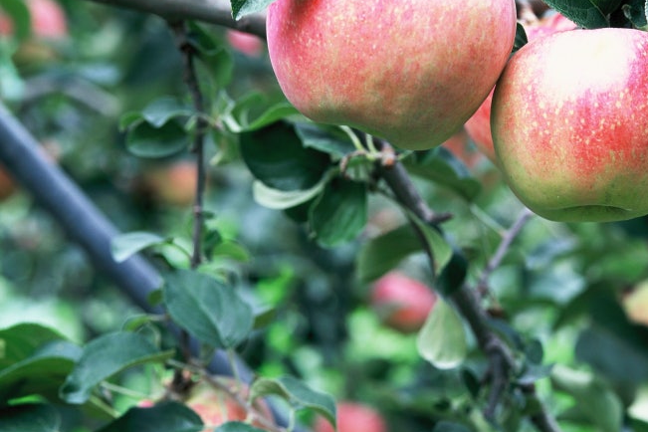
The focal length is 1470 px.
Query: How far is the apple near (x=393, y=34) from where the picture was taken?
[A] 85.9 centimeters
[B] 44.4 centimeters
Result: [B] 44.4 centimeters
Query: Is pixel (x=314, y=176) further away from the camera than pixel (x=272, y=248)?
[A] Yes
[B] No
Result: [B] No
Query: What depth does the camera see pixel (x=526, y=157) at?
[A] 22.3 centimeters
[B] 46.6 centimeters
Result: [B] 46.6 centimeters
